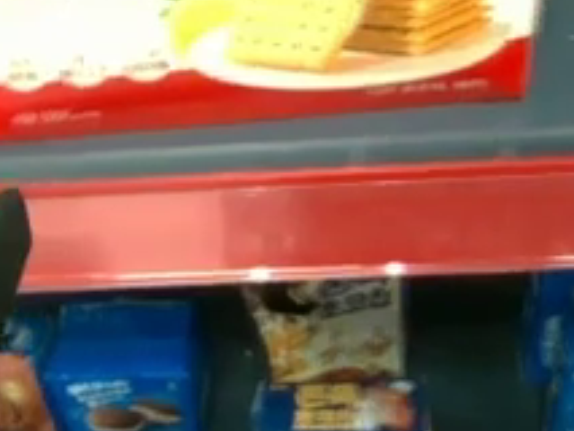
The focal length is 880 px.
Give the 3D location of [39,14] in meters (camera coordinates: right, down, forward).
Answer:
(-0.081, -0.065, 0.298)

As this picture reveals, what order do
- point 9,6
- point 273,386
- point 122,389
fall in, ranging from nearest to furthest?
point 9,6 < point 273,386 < point 122,389

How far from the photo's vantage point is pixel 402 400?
54.3cm

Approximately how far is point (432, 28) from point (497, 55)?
2.7 centimetres

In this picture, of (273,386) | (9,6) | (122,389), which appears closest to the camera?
(9,6)

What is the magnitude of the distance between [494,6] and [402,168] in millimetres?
60

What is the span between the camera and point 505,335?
0.758m

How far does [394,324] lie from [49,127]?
399 millimetres

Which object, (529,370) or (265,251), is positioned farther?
(529,370)

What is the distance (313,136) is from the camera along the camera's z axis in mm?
321

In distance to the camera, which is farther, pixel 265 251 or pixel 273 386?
pixel 273 386

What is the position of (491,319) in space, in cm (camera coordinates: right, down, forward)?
(17.4, 9.0, 77.0)

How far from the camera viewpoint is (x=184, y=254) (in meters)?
0.323

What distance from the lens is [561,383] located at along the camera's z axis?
1.960ft

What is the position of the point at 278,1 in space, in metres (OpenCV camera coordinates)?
(-0.003, -0.068, 0.295)

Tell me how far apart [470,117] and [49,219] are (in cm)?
15.4

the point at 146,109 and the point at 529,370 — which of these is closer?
the point at 146,109

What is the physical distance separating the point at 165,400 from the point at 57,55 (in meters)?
0.415

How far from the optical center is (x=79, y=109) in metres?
0.325

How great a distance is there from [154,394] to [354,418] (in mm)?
196

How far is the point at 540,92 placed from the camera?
332 millimetres

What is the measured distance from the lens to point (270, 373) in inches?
27.19

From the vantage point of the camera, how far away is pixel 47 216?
324 millimetres
